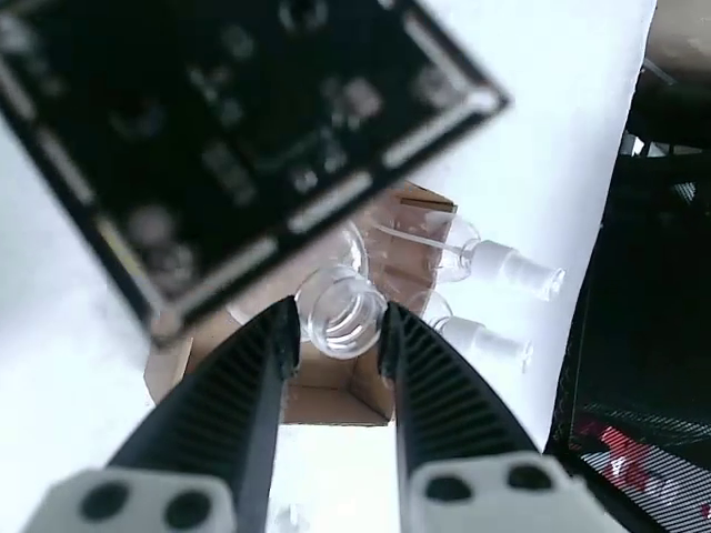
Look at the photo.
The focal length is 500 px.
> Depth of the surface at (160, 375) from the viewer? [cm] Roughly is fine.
25 centimetres.
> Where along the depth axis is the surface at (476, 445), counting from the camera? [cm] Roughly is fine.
9 centimetres.
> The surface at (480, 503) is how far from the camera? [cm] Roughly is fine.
7 centimetres.
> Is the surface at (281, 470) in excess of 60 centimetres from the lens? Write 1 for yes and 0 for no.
0
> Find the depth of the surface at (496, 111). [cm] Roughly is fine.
33 centimetres.
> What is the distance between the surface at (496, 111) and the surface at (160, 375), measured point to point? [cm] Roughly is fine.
26 centimetres.
